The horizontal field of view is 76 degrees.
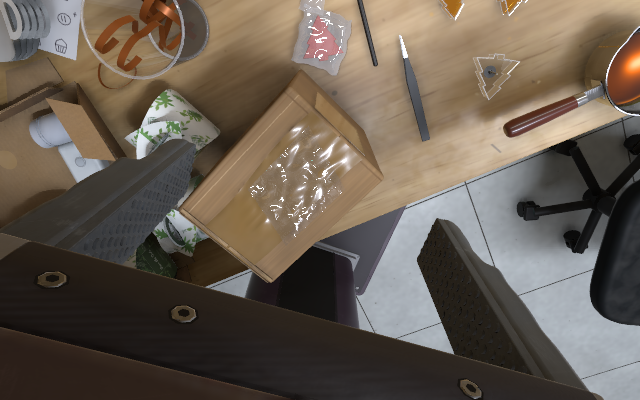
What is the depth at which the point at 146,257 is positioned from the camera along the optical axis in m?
0.487

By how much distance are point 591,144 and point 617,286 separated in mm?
516

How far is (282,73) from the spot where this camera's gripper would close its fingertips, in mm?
294

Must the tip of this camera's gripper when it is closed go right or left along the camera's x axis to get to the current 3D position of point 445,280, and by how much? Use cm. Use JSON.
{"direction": "right", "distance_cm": 5.2}

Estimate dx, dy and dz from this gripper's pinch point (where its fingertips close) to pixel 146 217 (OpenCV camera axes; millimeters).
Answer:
(-53, 3, -52)

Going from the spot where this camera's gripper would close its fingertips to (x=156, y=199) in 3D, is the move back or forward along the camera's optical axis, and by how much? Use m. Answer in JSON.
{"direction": "back", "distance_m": 0.045}

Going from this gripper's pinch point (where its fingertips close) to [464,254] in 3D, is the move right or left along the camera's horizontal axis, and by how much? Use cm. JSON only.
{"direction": "right", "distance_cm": 5.9}

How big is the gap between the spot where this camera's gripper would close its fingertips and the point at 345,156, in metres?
0.126

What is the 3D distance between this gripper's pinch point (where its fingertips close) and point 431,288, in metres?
0.062

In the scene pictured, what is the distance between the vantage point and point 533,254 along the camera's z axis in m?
1.383

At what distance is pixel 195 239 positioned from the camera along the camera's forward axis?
1.455ft

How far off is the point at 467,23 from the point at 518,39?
57 mm

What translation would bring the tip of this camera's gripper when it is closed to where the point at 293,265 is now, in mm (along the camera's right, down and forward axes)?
(-59, 152, 778)

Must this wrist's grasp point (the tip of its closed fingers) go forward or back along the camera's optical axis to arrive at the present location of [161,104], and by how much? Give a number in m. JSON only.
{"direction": "forward", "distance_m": 0.222}

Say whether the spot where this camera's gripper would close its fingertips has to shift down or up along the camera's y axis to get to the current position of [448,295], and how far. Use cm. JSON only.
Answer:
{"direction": "down", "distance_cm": 3.4}

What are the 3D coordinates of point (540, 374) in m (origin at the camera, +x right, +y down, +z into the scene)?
(0.054, 0.043, 0.101)

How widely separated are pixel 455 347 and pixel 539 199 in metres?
1.344

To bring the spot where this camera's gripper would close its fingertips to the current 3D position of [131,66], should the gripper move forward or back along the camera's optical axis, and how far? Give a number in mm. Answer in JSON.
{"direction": "forward", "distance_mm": 160}

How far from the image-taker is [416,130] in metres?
0.464

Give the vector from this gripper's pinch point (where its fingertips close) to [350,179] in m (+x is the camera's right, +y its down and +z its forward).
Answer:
(0.027, -0.018, 0.127)
